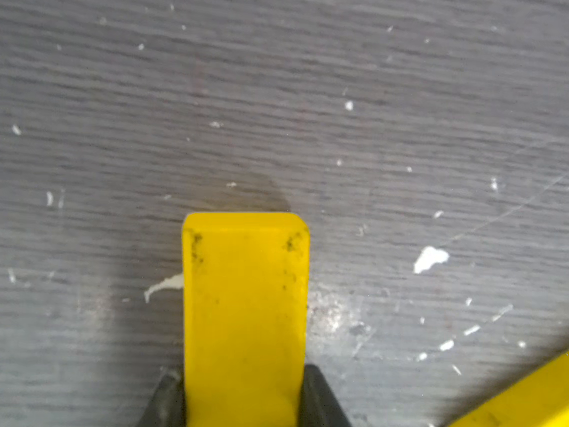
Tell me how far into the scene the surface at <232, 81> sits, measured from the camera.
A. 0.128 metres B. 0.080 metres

B

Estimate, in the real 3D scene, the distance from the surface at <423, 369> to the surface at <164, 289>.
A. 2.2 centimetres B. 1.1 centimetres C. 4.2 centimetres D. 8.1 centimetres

D

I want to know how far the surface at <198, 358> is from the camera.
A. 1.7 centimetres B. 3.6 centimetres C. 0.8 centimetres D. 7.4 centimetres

D

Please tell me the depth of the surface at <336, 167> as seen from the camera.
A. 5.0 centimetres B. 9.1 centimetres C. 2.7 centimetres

B

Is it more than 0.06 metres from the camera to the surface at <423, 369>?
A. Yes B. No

A

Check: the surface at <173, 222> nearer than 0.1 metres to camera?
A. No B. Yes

B

